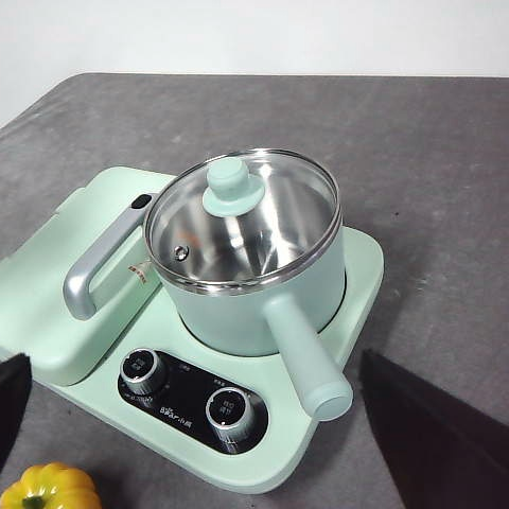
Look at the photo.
Is the lid at [246, 217] beyond where the jaws end up after a 20 in advance along their pointing direction? Answer: No.
Determine how far the end effector tips are from the mint-green knob. Roughly is fine. Use a full sentence. Answer: Measured at the fingertips, my distance to the mint-green knob is 10 in.
Tell me whether the lid at [246, 217] is left or right of the end effector. Use a full sentence. Answer: In this image, the lid at [246, 217] sits on the gripper's right.
